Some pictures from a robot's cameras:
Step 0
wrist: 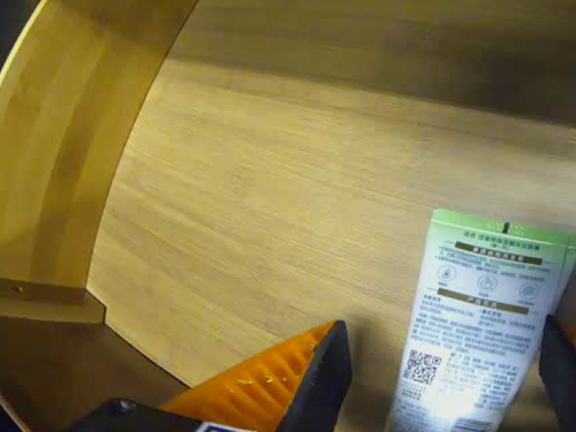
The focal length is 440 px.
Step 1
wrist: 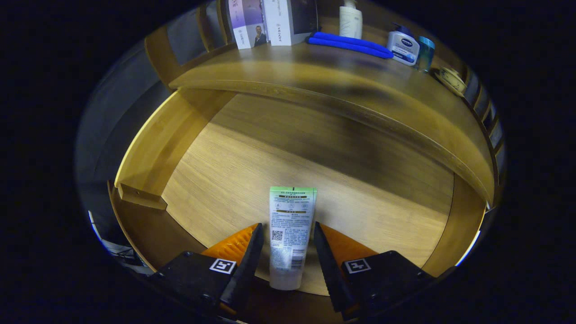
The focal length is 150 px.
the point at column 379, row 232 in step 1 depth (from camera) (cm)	15
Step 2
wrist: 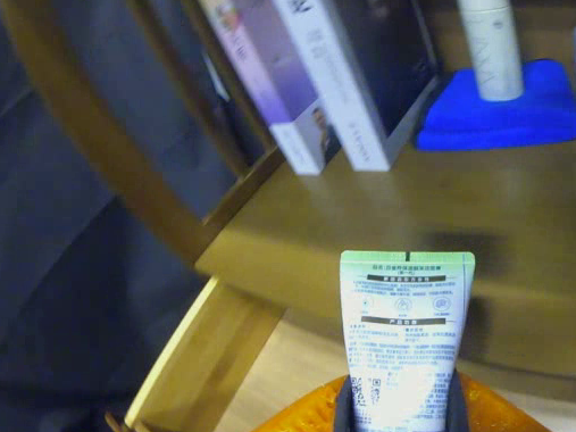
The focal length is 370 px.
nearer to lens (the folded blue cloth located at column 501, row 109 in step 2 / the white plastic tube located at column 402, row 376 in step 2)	white plastic tube
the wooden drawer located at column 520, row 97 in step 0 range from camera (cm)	15
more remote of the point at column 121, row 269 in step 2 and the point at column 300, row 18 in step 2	point at column 121, row 269 in step 2
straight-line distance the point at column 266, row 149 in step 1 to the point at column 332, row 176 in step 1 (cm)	10
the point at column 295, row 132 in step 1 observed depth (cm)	20
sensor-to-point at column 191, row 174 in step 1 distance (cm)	19
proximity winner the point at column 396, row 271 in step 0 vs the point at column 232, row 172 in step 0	point at column 396, row 271 in step 0
